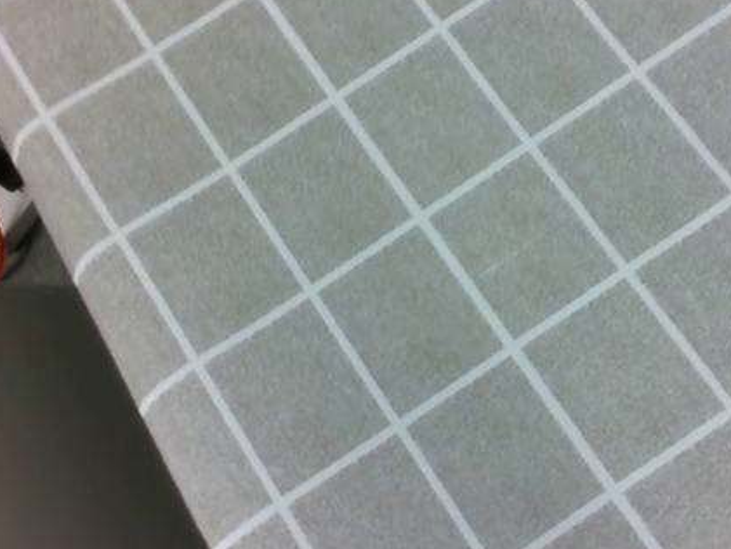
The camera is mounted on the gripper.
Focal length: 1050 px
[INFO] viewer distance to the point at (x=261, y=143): 0.325 metres
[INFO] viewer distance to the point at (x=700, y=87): 0.305 metres
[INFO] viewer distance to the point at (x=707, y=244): 0.293 metres
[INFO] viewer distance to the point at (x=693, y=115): 0.303 metres
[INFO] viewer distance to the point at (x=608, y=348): 0.290 metres
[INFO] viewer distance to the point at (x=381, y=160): 0.317 metres
